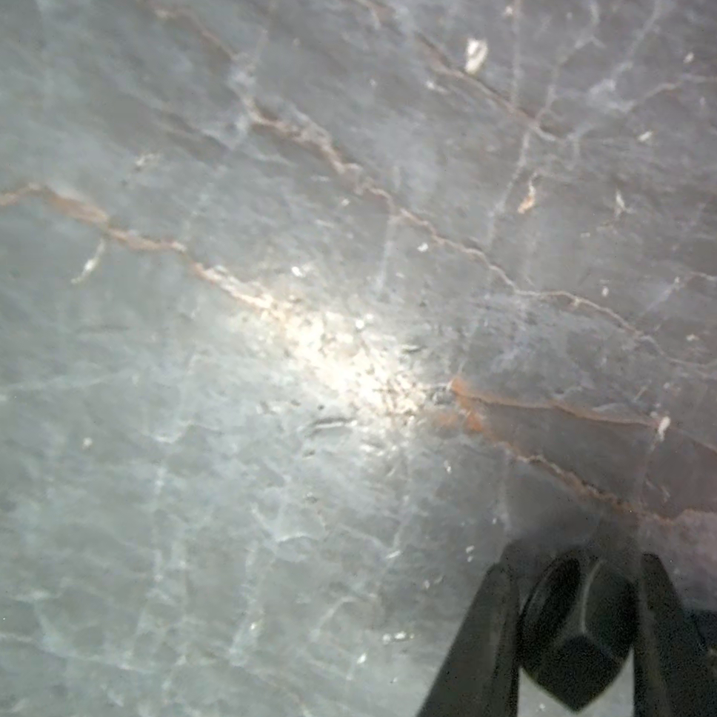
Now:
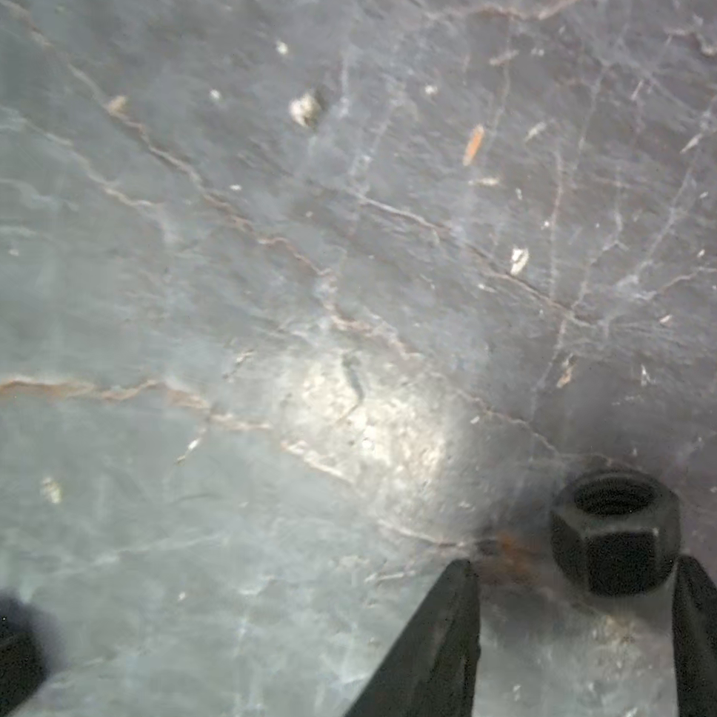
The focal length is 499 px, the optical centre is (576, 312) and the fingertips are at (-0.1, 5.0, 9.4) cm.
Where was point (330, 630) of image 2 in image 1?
[261, 483]
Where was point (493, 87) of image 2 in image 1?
out of view
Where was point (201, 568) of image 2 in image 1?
[108, 410]
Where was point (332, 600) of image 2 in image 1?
[262, 450]
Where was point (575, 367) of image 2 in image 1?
[539, 189]
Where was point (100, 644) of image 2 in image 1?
out of view
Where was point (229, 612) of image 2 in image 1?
[144, 461]
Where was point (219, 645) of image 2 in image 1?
[134, 497]
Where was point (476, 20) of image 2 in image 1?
out of view
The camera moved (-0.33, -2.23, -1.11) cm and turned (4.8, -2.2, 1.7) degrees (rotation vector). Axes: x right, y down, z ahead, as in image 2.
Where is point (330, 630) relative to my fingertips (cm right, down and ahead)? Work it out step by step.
Match in image 1: (261, 483)
Lens distortion: small, but non-square pixels can throw off triangulation
Depth ≈ 10.3 cm
Right of the camera ≈ -5.1 cm
Down from the camera ≈ 6.2 cm
From the fingertips = (right, down, depth) - fingertips = (-5.1, 6.2, 10.3) - (-0.1, 5.0, 9.4) = (-5.0, 1.2, 0.9) cm
Would the fingertips close on that exact spot? maybe
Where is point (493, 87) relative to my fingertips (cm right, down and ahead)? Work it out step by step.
Match in image 1: out of view, so can't triangulate
Depth ≈ 9.2 cm
Right of the camera ≈ -1.5 cm
Down from the camera ≈ -3.9 cm
From the fingertips = (right, down, depth) - fingertips = (-1.5, -3.9, 9.2) - (-0.1, 5.0, 9.4) = (-1.4, -8.9, -0.2) cm
Would the fingertips close on that exact spot? no
